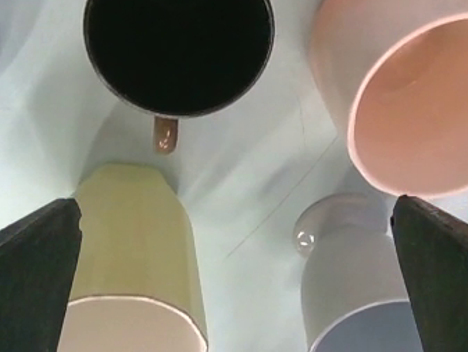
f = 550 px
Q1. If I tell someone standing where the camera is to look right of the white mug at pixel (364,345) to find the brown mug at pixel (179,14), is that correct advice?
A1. no

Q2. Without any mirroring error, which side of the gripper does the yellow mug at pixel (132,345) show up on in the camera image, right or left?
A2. left

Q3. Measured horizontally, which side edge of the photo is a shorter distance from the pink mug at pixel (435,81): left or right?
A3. right

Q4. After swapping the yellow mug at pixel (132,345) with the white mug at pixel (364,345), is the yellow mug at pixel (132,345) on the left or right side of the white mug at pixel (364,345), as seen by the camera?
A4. right

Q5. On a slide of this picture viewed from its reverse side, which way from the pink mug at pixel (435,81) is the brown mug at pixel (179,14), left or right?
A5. right

